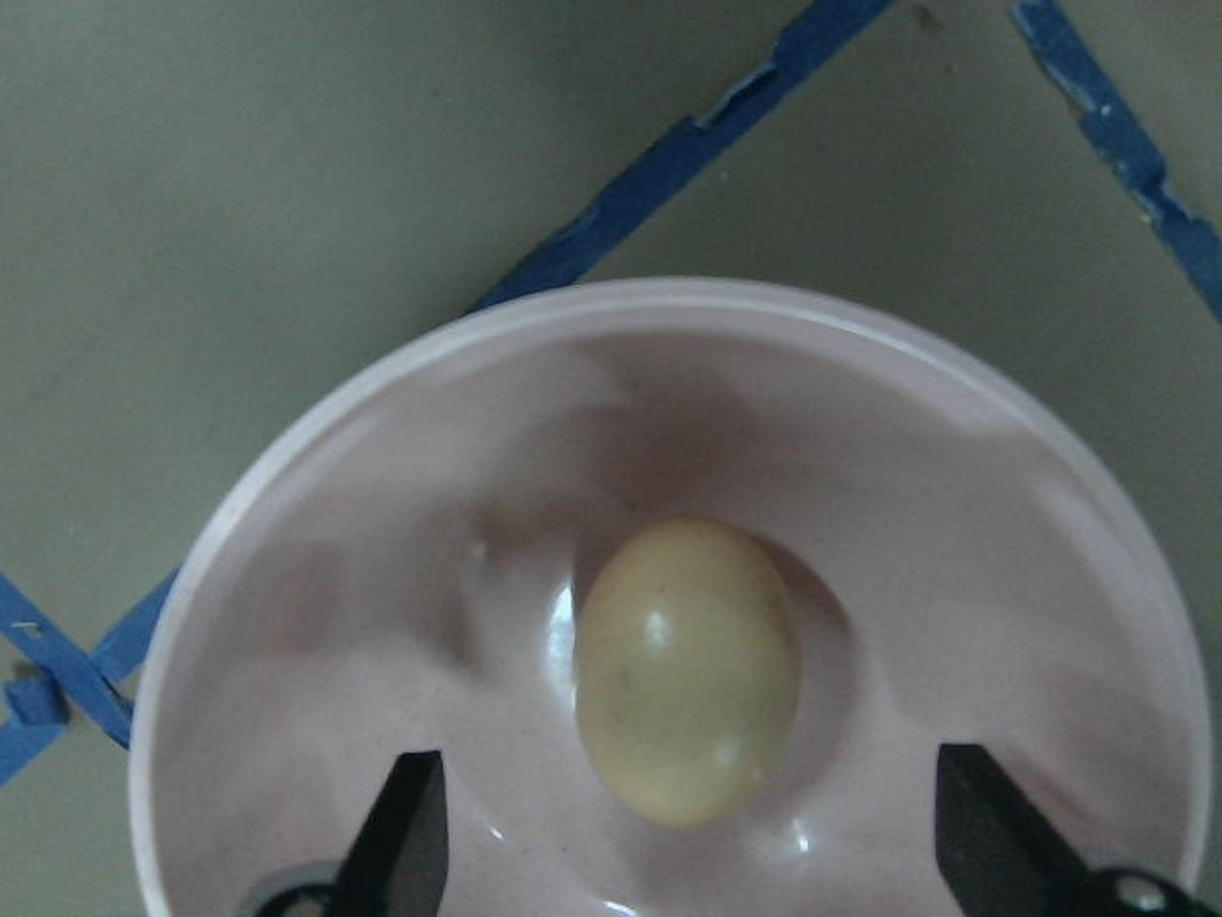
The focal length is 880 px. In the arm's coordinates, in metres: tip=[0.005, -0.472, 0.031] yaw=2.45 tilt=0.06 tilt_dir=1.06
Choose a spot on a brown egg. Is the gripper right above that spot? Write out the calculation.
Brown egg: at (688, 669)
Where the gripper would land: (684, 778)
Gap right in the picture ≈ 0.000 m
Gap up in the picture ≈ 0.025 m
Picture right, in the arm's axes = (cos(yaw), sin(yaw)) = (cos(2.45), sin(2.45)) = (-0.770, 0.638)
Picture up, in the arm's axes = (-sin(yaw), cos(yaw)) = (-0.638, -0.770)
Move = gap right × picture right + gap up × picture up = 0.000 × (-0.770, 0.638) + 0.025 × (-0.638, -0.770) = (-0.016, -0.019) m
New position = tip + move = (0.005, -0.472) + (-0.016, -0.019) = (-0.011, -0.491) m
Distance to move = √((-0.016)² + (-0.019)²) = 0.025 m
Lined up (within 0.02 m)? 0.025 ≥ 0.02, so no
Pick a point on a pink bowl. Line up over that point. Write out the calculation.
Pink bowl: at (380, 478)
Where the gripper would land: (684, 778)
Gap right in the picture ≈ -0.048 m
Gap up in the picture ≈ 0.059 m
Picture right, in the arm's axes = (cos(yaw), sin(yaw)) = (cos(2.45), sin(2.45)) = (-0.770, 0.638)
Picture up, in the arm's axes = (-sin(yaw), cos(yaw)) = (-0.638, -0.770)
Move = gap right × picture right + gap up × picture up = -0.048 × (-0.770, 0.638) + 0.059 × (-0.638, -0.770) = (-0.001, -0.076) m
New position = tip + move = (0.005, -0.472) + (-0.001, -0.076) = (0.004, -0.548) m
Distance to move = √((-0.001)² + (-0.076)²) = 0.076 m
Lined up before moving (within 0.02 m)? 0.076 ≥ 0.02, so no
